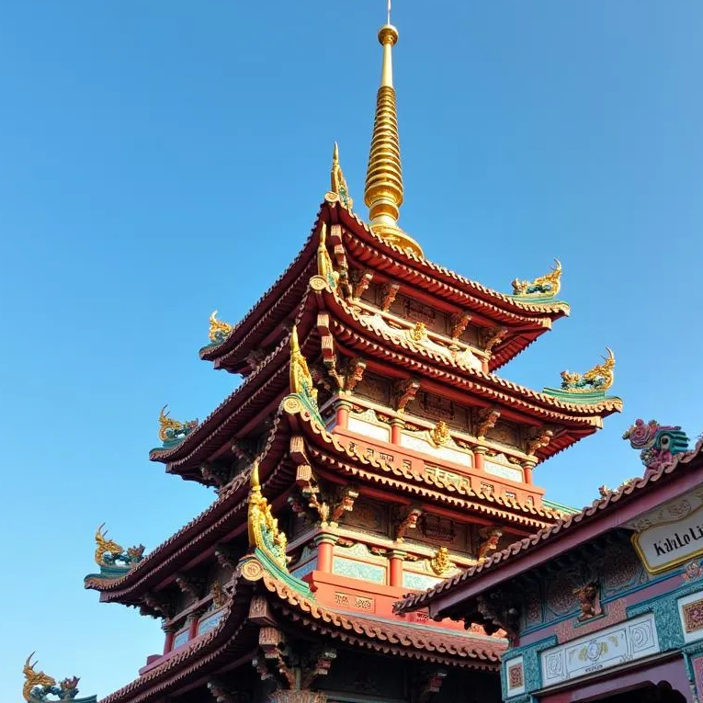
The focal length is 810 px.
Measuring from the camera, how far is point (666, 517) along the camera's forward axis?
9231mm

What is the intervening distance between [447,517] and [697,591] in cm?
867

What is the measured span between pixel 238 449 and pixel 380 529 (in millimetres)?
6043

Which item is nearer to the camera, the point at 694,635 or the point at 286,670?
the point at 694,635

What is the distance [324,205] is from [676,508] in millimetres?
12000

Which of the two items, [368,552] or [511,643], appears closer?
[511,643]

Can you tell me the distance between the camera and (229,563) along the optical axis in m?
18.7

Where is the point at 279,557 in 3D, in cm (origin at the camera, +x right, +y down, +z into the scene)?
(-110, 316, 1243)

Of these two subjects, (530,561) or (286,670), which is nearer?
(530,561)

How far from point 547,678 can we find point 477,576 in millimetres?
1624

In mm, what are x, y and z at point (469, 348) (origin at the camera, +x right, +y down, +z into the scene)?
(3190, -73, 21796)

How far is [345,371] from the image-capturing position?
18.5 m

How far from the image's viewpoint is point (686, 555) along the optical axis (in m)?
9.13

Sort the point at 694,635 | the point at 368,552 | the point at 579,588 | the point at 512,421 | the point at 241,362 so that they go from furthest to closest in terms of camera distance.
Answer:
the point at 241,362 → the point at 512,421 → the point at 368,552 → the point at 579,588 → the point at 694,635

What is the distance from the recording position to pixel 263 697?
46.8 ft

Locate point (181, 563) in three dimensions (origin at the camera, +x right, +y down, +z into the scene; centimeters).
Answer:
(-419, 525, 2016)

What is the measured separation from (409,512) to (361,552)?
1303 mm

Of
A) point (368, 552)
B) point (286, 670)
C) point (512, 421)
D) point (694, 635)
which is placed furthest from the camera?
point (512, 421)

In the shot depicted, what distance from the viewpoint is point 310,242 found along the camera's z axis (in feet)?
64.4

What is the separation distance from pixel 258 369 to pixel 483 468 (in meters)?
5.96

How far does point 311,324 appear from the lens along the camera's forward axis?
59.1ft

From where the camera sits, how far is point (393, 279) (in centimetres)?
2080

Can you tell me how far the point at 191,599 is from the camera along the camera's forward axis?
69.6 feet
